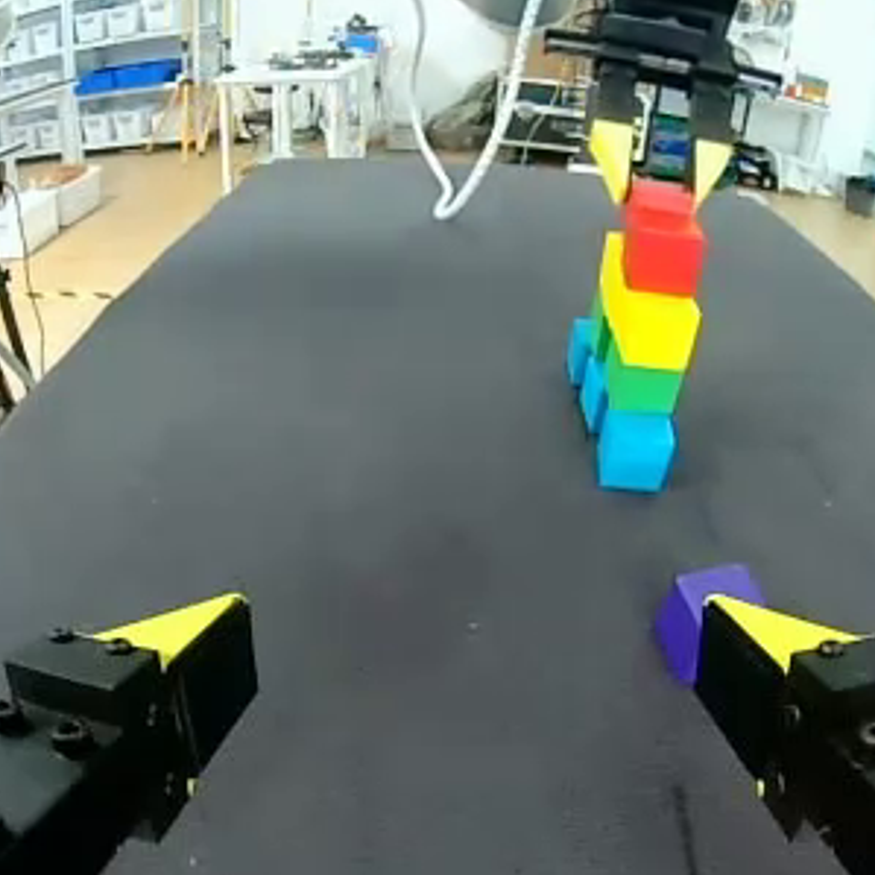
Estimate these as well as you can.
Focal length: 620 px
In camera-relative terms, what left/right, up/down and forward/back movement carries the purple cube at (x=677, y=621) to the position of the blue cube at (x=639, y=440)? Measure in millimetres. A rough figure will do.
Answer: 0 mm left / 60 mm up / 72 mm forward
Assess: is the blue cube at (x=639, y=440) too wide for a finger spread of 10 mm? True or false?
Answer: true
